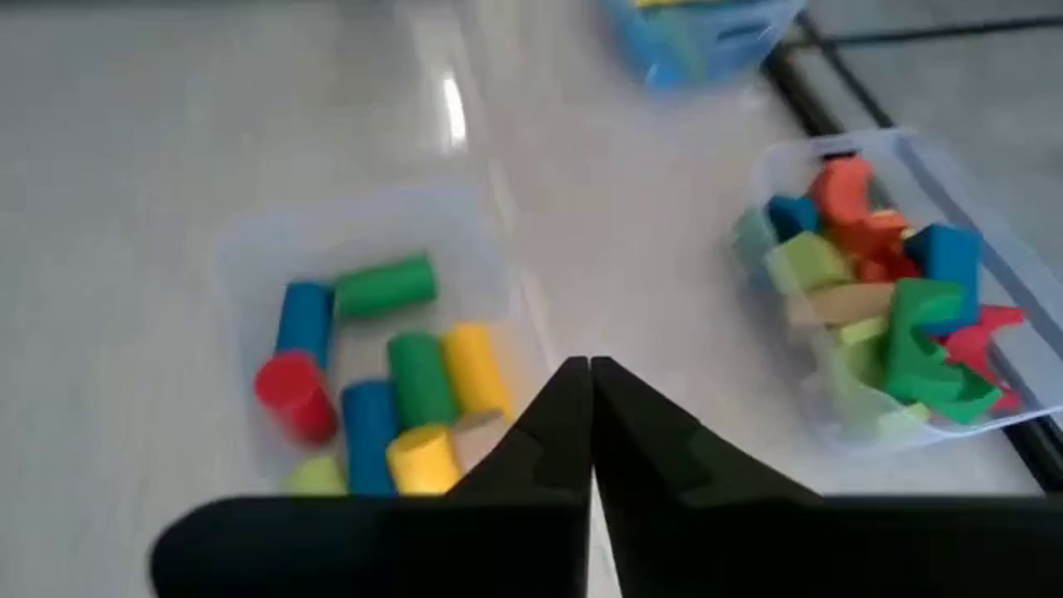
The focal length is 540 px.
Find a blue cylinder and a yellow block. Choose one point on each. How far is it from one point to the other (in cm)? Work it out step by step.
Blue cylinder: at (367, 397), depth ≈ 28.5 cm
Yellow block: at (477, 381), depth ≈ 29.9 cm
Gap in the image plane ≈ 5.7 cm
Depth gap = 29.9 − 28.5 = 1.4 cm
Distance = √(gap in the image plane² + depth gap²) = √(5.7² + 1.4²) = 5.9 cm
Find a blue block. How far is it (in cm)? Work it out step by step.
Location: (791, 213)
Opposite edges: (771, 221), (814, 208)
Apparent span = √((814 − 771)² + (221 − 208)²) = 45 px
Actual span ≈ 2.9 cm
Distance = focal length × actual span / apparent span = 540 × 2.9 / 45 = 34.8 cm
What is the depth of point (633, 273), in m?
0.39
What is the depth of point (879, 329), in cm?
29.9
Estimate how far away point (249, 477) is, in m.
0.30
